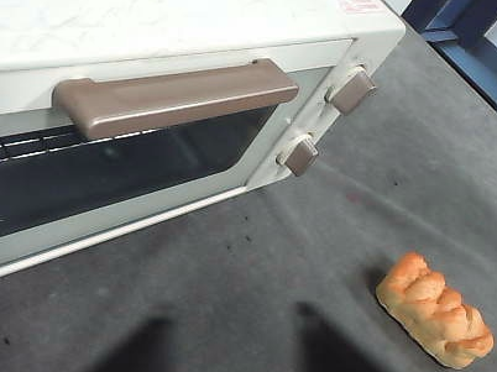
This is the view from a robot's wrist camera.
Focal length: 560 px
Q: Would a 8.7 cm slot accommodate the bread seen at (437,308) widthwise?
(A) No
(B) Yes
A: (B)
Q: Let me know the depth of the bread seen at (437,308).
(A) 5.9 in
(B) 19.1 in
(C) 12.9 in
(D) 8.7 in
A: (B)
